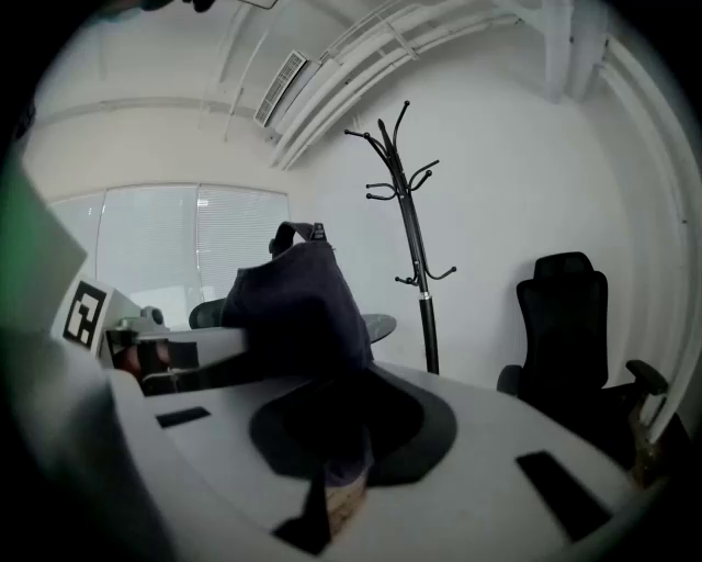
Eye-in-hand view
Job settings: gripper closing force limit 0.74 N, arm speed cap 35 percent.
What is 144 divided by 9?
144 divided by 9 is 16.
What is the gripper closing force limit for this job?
The gripper closing force limit is 0.74 N.
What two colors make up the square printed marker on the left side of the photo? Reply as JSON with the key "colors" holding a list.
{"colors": ["black", "white"]}
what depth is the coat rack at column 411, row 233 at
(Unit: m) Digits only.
0.557
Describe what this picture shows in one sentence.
A fisheye view of a white-walled office shows a dark fabric item over a pale table with black patches, with a black coat stand and a black office chair behind it.
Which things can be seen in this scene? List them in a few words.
Dark fabric item, table, coat stand, office chair, window blinds, ceiling pipes
